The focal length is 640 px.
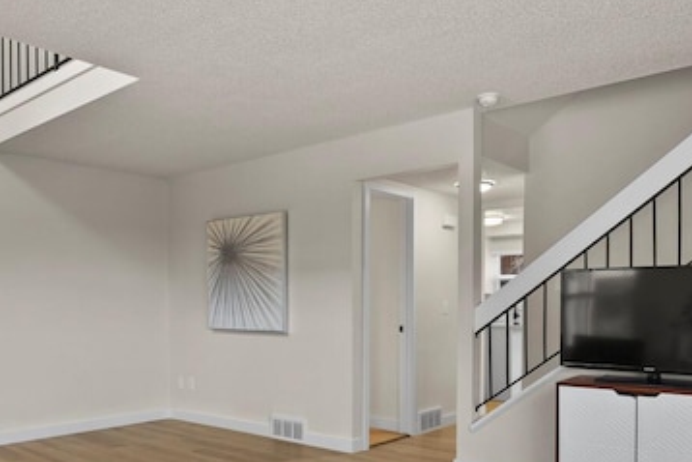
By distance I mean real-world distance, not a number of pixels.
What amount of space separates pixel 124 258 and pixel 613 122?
14.9 feet

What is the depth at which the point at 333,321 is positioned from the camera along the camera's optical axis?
5.22 m

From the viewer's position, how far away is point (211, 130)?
490 cm

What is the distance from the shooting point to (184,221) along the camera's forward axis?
6.54 meters

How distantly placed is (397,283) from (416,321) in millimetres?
398

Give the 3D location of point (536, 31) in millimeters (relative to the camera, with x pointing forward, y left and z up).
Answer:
(3224, -909, 944)

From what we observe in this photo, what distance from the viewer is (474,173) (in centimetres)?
447

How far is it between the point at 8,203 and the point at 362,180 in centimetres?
304

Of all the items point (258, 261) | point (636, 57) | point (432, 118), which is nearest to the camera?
point (636, 57)

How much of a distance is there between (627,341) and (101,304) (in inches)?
181

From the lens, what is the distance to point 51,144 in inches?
205

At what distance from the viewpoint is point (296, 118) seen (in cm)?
465

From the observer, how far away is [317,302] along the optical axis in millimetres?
5352

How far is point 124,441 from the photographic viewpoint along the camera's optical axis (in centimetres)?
533

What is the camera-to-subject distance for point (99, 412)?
589cm

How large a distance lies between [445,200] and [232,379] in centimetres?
270

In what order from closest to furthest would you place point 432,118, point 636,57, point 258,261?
point 636,57 < point 432,118 < point 258,261

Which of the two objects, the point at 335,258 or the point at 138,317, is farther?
the point at 138,317

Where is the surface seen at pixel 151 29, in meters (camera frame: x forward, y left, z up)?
(3.14, 0.93, 0.95)

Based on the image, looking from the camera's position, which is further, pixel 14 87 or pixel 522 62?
pixel 14 87

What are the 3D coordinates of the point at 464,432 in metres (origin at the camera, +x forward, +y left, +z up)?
(4.33, -0.81, -1.38)

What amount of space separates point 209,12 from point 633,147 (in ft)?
11.7

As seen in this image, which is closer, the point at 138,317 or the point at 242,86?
the point at 242,86
